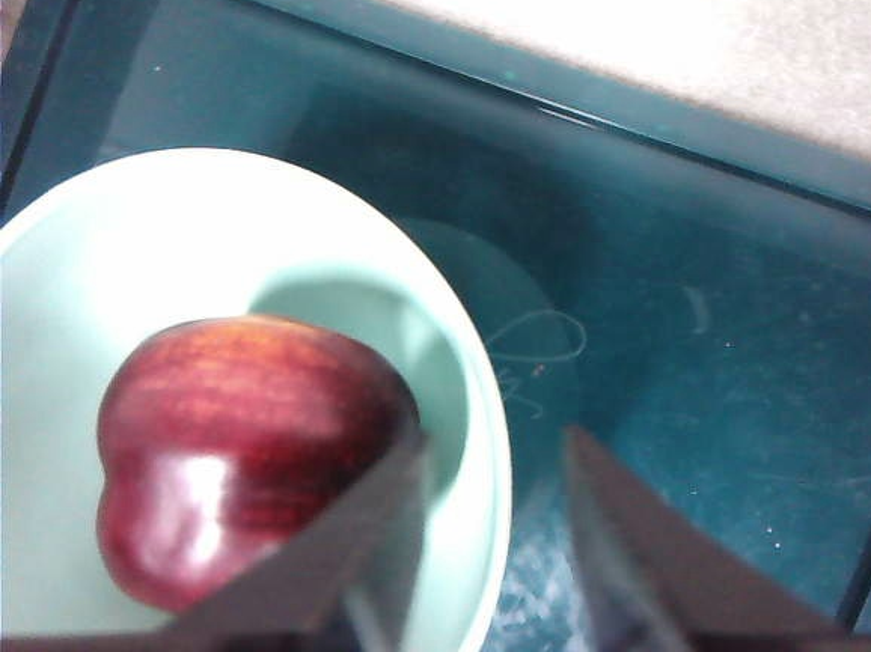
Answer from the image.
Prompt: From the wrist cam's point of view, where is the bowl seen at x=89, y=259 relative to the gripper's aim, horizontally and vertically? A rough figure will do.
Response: Move the gripper 0.08 metres to the left and 0.03 metres up.

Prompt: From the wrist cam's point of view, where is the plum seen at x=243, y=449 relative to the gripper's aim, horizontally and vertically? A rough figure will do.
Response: Move the gripper 0.04 metres to the left and 0.00 metres up.

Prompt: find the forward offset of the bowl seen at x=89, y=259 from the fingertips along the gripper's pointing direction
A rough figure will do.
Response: 0.03 metres ahead.

